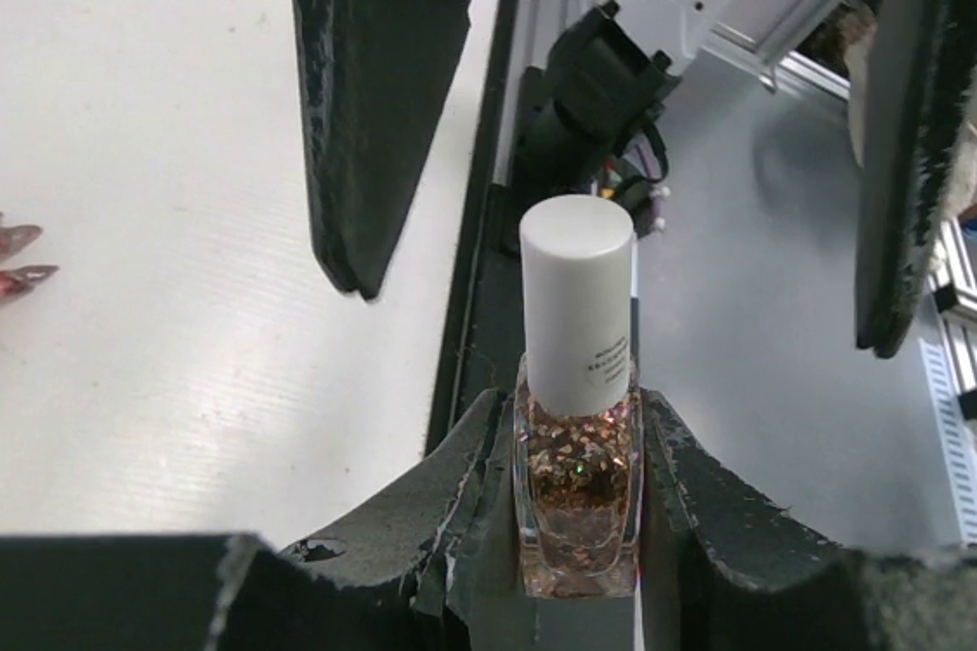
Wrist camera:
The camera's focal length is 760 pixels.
Input: Is the white cap seen at (577, 235) wider than a width of 25 millimetres?
Output: No.
Input: Toward the bottle in the image: is the white cap seen at (577, 235) moved up or down?
Output: Down.
